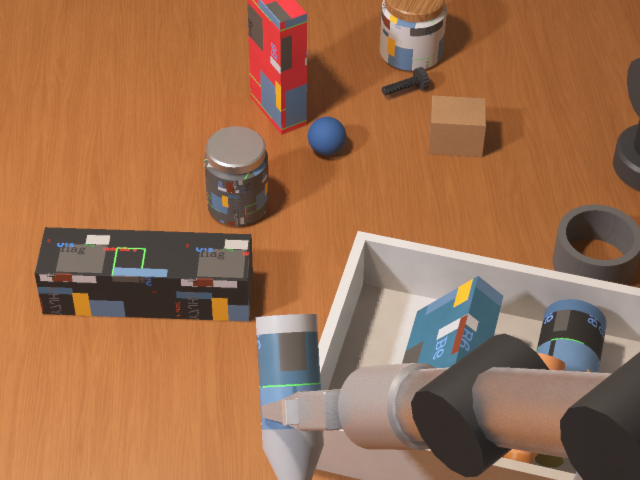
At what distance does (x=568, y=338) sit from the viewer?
1.487 m

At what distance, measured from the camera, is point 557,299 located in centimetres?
155.7

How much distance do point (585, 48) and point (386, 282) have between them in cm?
50.4

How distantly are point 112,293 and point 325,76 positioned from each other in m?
0.466

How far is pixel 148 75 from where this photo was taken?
186.3 centimetres

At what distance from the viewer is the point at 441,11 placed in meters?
1.824

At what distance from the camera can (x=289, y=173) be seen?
68.68 inches

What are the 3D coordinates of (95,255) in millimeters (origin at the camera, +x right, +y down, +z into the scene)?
(-241, 17, 1558)

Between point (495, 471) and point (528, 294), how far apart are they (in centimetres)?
25.0

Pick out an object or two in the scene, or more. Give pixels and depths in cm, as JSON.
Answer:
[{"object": "ball", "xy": [327, 136], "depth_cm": 173.2}]

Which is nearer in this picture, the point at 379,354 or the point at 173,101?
the point at 379,354

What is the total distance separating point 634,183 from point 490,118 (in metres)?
0.203

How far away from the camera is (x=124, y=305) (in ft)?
5.164

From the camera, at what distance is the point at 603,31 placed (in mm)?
1934

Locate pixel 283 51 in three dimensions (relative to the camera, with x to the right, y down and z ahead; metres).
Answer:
(-0.043, -0.220, 1.695)

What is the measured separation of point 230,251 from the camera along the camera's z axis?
1.565 meters

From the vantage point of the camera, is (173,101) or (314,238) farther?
(173,101)

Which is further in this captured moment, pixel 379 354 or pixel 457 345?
pixel 379 354
